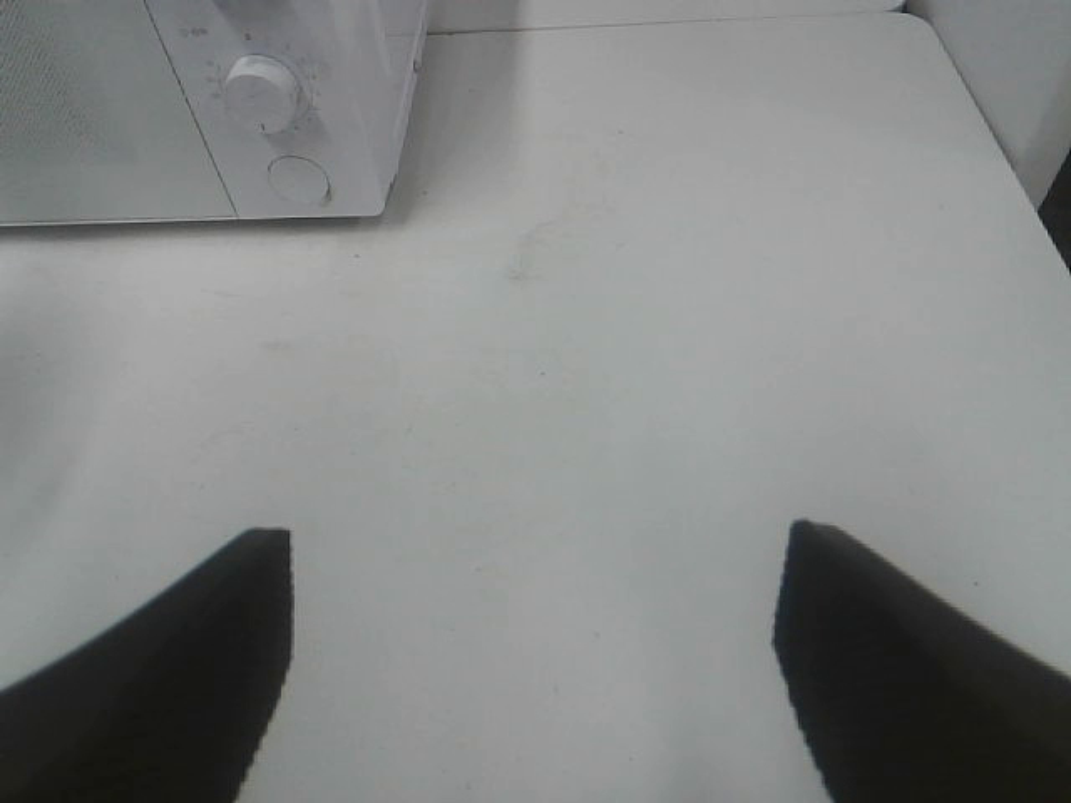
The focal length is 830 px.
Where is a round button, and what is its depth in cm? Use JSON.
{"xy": [261, 91], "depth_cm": 43.2}
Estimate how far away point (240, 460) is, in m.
0.430
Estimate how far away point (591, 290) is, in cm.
49.1
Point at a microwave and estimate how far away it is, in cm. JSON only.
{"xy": [151, 109], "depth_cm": 46.3}
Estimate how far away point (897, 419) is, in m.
0.424
